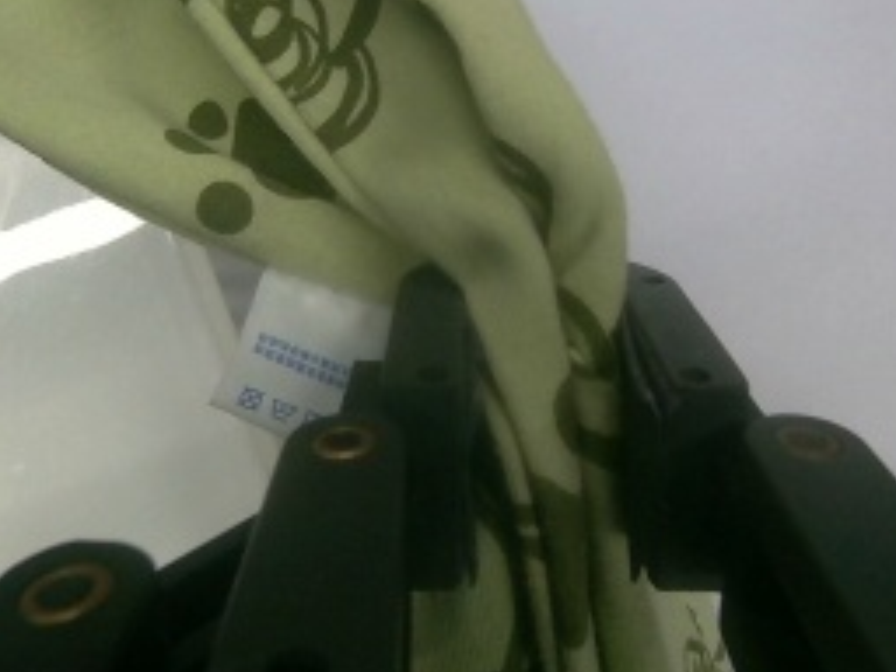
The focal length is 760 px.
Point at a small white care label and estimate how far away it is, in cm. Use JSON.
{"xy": [316, 330], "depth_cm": 12.0}
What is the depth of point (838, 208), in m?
0.351
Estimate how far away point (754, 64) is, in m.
0.339
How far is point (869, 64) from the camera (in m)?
0.357
